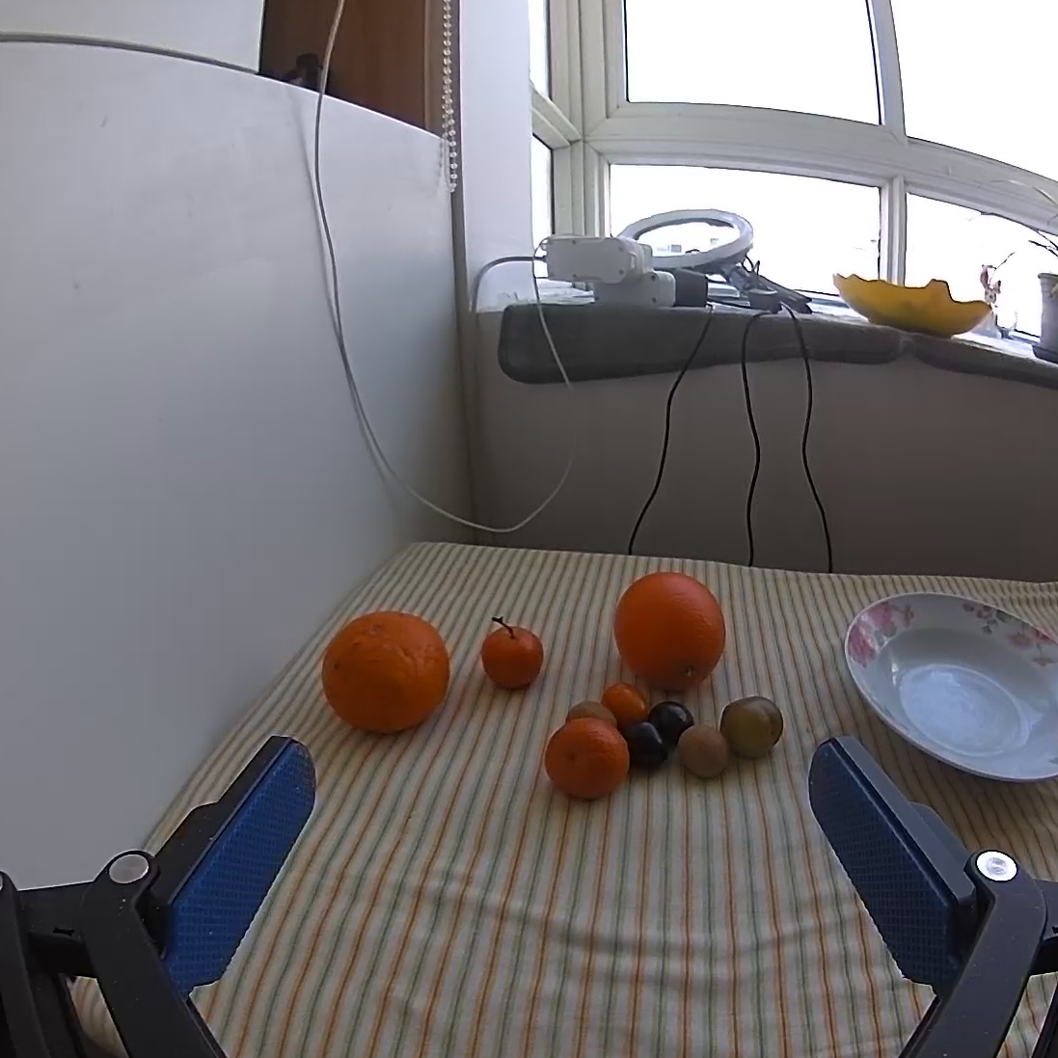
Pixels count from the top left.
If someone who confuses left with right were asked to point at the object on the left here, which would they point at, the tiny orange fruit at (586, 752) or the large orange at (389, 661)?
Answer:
the tiny orange fruit
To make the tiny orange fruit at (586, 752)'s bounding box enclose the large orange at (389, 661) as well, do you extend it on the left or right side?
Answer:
left
